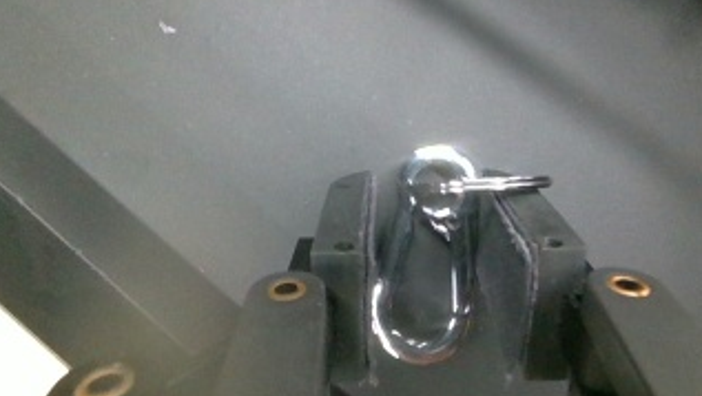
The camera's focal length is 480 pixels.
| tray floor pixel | x=249, y=51 |
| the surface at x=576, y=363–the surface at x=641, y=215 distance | 6 cm |
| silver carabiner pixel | x=417, y=171 |
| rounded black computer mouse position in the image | Rounded black computer mouse not visible |
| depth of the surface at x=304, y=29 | 12 cm |
